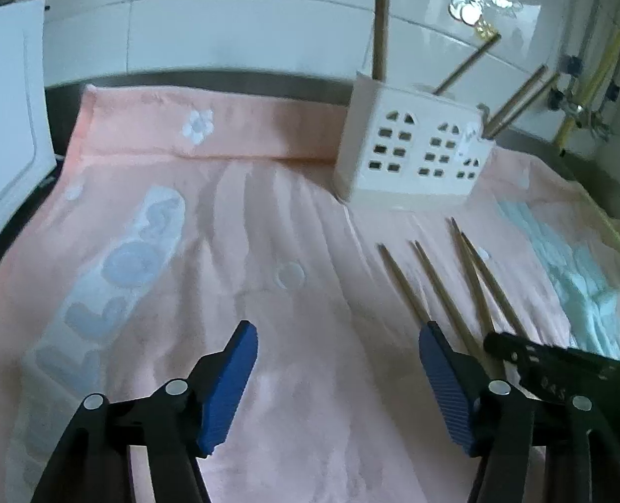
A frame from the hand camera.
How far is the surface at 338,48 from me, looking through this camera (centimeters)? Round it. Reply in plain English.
Measured from the camera, the surface at 338,48 is 34 cm away.
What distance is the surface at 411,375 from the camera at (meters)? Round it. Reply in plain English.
The depth of the surface at 411,375 is 0.19 m.
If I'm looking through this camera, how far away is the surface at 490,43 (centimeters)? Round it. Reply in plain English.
The camera sees the surface at 490,43 at a depth of 20 cm.
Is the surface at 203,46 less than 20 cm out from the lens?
No
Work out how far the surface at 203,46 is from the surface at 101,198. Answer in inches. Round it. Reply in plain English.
A straight line from the surface at 203,46 to the surface at 101,198 would be 9 in long.
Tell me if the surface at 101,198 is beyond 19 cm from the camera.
Yes
